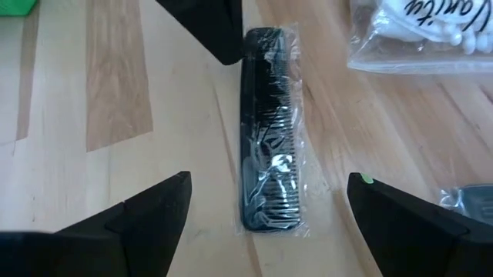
**Question:** What's the black comb at (269,201)'s width? Roughly is fine.
**Answer:** 3 cm

**Question:** Camera-to-black comb at (269,201) range?
A. 13 cm
B. 54 cm
C. 20 cm
D. 33 cm
**Answer:** A.

